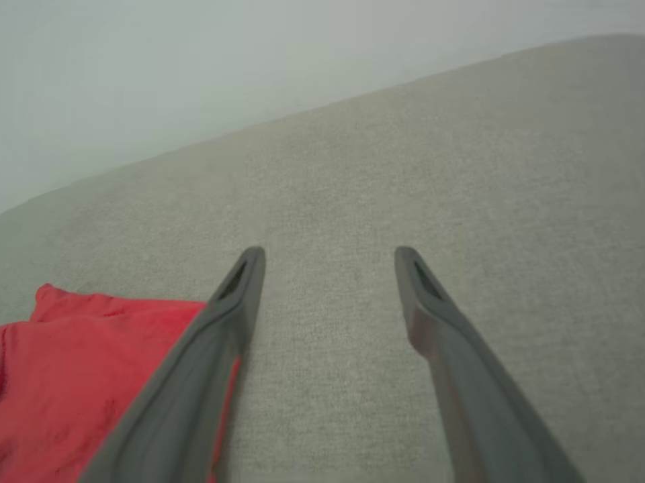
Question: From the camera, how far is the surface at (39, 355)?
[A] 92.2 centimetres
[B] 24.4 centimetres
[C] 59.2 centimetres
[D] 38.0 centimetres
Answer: B

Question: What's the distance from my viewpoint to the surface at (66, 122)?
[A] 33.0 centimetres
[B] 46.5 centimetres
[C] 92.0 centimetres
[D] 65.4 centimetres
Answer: D

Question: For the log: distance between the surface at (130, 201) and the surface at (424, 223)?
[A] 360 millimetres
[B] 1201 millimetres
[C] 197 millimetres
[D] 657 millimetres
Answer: A

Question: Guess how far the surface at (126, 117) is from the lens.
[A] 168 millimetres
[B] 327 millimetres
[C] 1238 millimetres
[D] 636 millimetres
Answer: D

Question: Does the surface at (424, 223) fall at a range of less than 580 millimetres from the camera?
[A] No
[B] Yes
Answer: B

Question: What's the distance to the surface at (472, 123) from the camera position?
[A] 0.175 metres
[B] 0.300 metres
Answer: B

